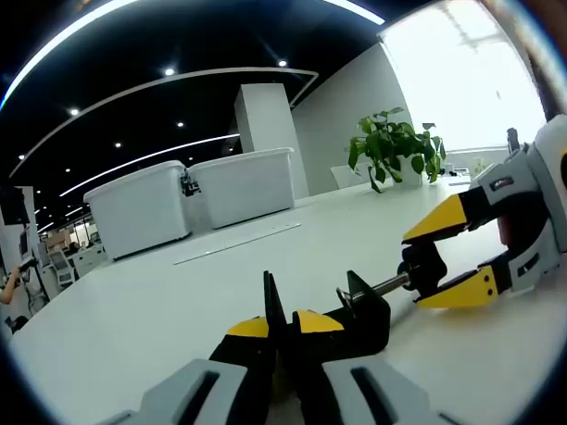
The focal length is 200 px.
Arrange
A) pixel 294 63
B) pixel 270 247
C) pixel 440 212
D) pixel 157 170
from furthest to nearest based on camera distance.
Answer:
pixel 294 63
pixel 157 170
pixel 270 247
pixel 440 212

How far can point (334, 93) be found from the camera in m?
2.720

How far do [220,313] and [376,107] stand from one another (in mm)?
2813

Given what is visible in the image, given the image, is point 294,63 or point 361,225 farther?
point 294,63

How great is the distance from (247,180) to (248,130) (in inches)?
93.15

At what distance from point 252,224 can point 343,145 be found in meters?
2.788

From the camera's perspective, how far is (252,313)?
5.86 inches

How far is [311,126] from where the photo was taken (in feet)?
11.481

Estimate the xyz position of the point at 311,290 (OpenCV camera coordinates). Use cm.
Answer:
(2.6, 7.1, 16.8)

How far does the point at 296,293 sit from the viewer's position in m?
0.169

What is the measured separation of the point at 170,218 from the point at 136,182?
18.4 cm

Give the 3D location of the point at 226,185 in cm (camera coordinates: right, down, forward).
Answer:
(-20.1, -9.6, 66.8)

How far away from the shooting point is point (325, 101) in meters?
2.964

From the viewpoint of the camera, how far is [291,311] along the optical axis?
0.142 meters

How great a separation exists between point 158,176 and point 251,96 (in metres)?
2.708

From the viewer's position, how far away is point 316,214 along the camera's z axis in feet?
1.838

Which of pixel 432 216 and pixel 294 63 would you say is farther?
pixel 294 63

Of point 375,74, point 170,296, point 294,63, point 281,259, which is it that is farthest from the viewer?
point 294,63

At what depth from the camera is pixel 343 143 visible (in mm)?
2915

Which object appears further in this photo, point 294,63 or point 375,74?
point 294,63

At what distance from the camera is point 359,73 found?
7.022ft

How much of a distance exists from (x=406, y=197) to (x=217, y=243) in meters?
0.528

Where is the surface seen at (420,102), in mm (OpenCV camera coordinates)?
(1552, -1283, 1558)
